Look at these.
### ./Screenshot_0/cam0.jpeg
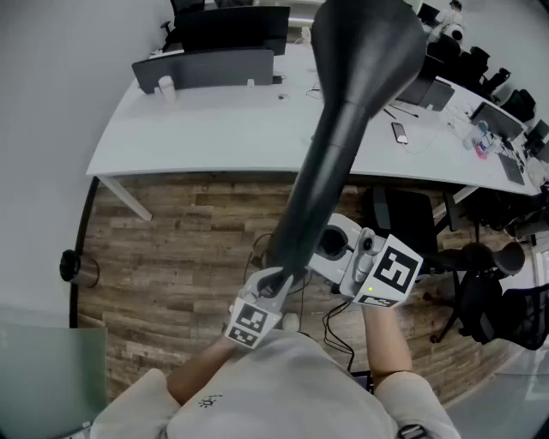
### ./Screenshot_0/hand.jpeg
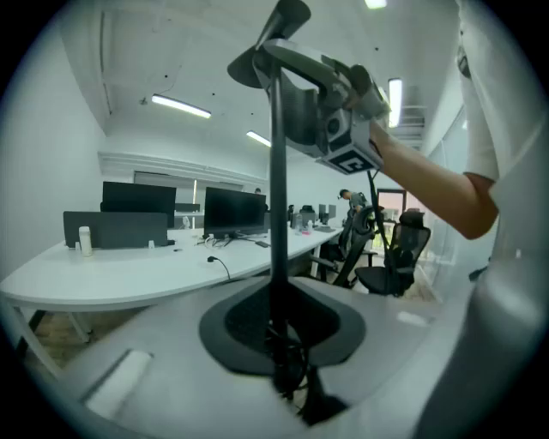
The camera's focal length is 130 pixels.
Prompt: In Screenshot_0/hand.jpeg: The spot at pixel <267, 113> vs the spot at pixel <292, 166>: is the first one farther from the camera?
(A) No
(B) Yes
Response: A

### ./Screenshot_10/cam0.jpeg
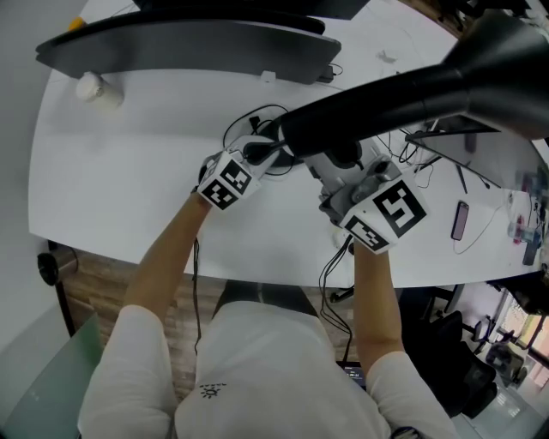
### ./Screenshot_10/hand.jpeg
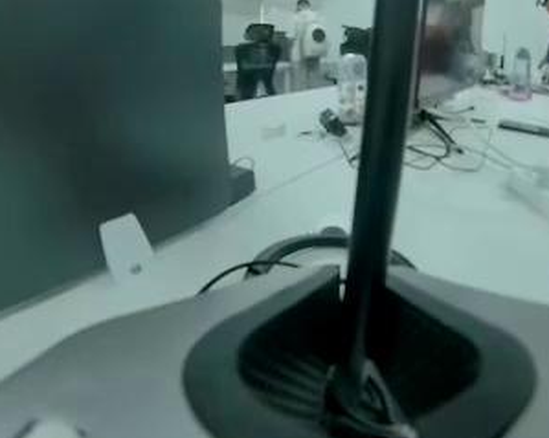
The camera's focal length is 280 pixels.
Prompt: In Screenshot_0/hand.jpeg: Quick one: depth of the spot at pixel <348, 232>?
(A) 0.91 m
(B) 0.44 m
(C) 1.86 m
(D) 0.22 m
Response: C

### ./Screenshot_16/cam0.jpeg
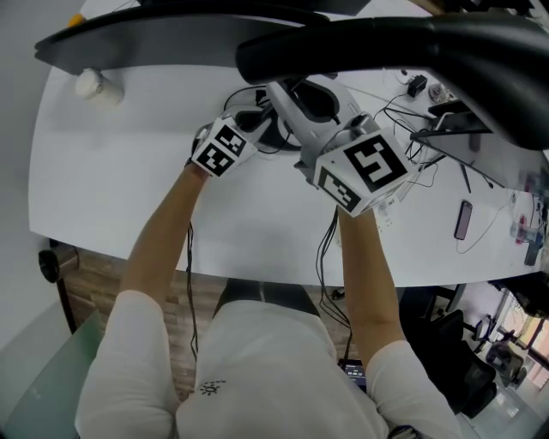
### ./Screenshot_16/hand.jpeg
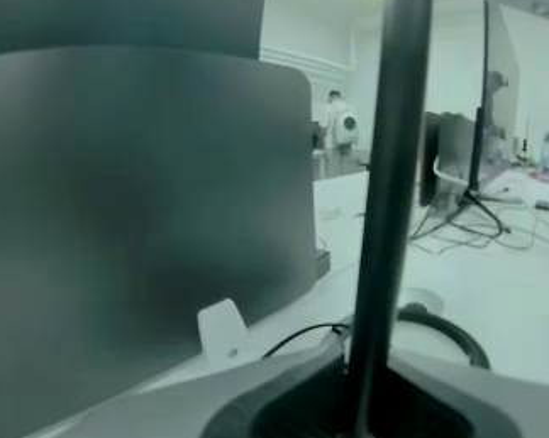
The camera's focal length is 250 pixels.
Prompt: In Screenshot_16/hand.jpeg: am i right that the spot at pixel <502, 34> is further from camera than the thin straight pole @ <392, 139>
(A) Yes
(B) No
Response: A

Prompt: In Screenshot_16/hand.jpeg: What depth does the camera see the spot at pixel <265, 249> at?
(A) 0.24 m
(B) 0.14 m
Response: A

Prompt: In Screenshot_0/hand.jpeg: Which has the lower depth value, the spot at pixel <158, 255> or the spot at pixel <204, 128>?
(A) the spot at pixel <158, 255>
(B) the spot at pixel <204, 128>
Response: A

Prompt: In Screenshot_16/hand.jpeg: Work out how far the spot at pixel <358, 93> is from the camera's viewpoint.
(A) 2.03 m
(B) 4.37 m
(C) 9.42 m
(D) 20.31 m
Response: B

